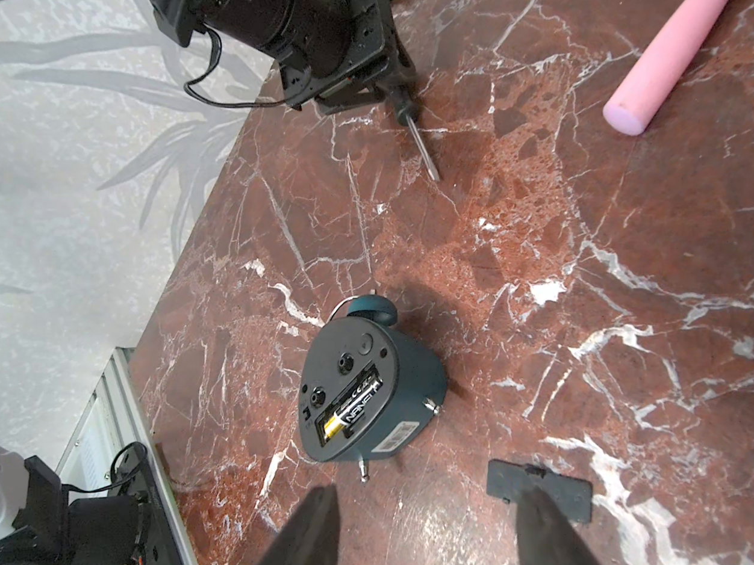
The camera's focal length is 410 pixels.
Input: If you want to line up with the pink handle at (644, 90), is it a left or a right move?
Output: right
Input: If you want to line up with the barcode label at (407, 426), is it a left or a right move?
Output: left
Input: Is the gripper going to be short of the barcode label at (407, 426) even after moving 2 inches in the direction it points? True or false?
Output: True
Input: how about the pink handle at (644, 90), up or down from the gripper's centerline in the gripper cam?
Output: up
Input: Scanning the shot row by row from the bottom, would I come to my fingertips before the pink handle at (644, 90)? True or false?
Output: True
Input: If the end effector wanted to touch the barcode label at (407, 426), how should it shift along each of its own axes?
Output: 0.5 inches left, 4.1 inches down, 4.9 inches forward
